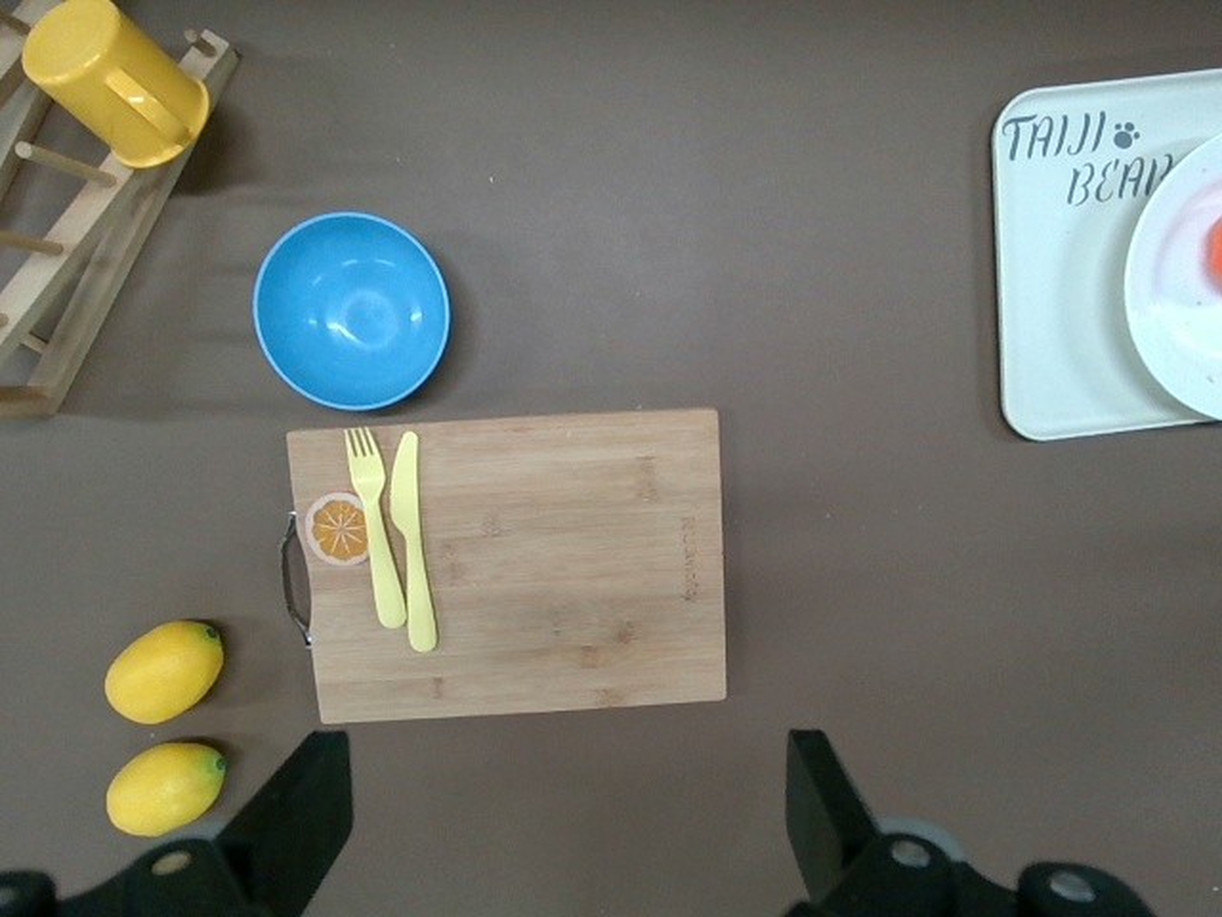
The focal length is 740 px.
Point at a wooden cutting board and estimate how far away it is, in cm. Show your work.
Position in the image: (575, 524)
Endpoints: (310, 577), (720, 553)
Apparent size = √((720 - 310)² + (577 - 553)²) = 411 px
Physical size ≈ 31.9 cm
Distance = focal length × physical size / apparent size = 740 × 31.9 / 411 = 57.4 cm
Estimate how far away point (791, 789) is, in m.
0.146
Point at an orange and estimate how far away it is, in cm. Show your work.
Position in the image: (337, 539)
Endpoints: (337, 493), (337, 564)
Apparent size = 564 - 493 = 71 px
Physical size ≈ 5.5 cm
Distance = focal length × physical size / apparent size = 740 × 5.5 / 71 = 57.3 cm
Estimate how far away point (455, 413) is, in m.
0.574
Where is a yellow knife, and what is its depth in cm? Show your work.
Position in the image: (405, 482)
Endpoints: (401, 443), (421, 650)
Apparent size = √((421 - 401)² + (650 - 443)²) = 208 px
Physical size ≈ 16.3 cm
Distance = focal length × physical size / apparent size = 740 × 16.3 / 208 = 58.0 cm
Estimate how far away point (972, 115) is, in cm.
55.8
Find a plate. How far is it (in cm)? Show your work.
Position in the image: (1173, 291)
Endpoints: (1173, 170), (1173, 396)
Apparent size = 396 - 170 = 226 px
Physical size ≈ 17.3 cm
Distance = focal length × physical size / apparent size = 740 × 17.3 / 226 = 56.6 cm
